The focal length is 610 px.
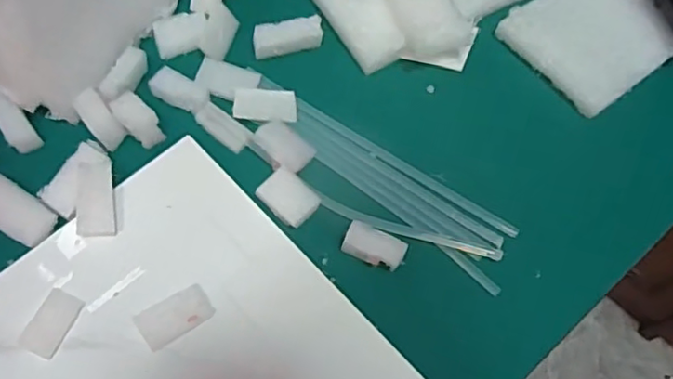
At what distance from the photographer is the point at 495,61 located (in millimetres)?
577

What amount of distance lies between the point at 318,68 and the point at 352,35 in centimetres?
4.3

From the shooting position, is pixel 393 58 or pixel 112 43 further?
pixel 393 58

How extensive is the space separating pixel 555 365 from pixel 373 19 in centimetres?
92.4

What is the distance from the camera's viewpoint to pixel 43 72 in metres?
0.448

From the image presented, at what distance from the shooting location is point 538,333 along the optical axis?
463 millimetres

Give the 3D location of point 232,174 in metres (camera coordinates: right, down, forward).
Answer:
(-0.087, -0.012, 0.498)

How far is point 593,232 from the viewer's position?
1.644 ft

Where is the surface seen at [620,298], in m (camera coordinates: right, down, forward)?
(0.537, 0.214, 1.217)

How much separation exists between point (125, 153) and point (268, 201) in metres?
0.133

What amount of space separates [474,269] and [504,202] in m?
0.067

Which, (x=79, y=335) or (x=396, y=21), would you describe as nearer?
(x=79, y=335)

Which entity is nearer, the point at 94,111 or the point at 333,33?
the point at 94,111

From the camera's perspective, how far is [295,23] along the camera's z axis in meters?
0.553

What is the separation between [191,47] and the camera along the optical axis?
1.818 feet

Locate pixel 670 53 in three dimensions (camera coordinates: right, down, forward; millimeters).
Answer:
(284, -114, 574)

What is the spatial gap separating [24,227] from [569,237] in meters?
0.430

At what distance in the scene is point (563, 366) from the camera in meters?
1.232

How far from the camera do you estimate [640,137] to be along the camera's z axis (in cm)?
54.4

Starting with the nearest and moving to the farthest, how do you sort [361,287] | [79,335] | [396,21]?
[79,335], [361,287], [396,21]

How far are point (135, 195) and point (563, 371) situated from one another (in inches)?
40.45

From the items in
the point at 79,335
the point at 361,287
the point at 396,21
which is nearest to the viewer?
the point at 79,335

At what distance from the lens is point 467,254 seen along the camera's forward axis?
488mm
